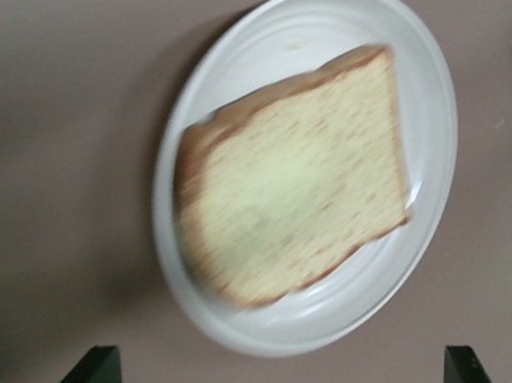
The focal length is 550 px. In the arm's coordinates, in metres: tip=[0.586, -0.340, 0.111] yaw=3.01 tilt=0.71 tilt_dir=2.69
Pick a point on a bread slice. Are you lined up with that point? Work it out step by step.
Bread slice: at (291, 179)
Going straight down, the gripper lands at: (131, 227)
Gap right in the image: about 0.084 m
Gap up in the image: about 0.007 m
Image right, in the arm's axes = (cos(yaw), sin(yaw)) = (cos(3.01), sin(3.01)) = (-0.991, 0.131)
Image up, in the arm's axes = (-sin(yaw), cos(yaw)) = (-0.131, -0.991)
Move = gap right * image right + gap up * image up = 0.084 * (-0.991, 0.131) + 0.007 * (-0.131, -0.991) = (-0.084, 0.004) m
Goal = tip + move = (0.586, -0.340) + (-0.084, 0.004) = (0.502, -0.336) m
Length of the move = sqrt((-0.084)^2 + 0.004^2) = 0.084 m
Lined up (within 0.02 m)? 0.084 >= 0.02, so no
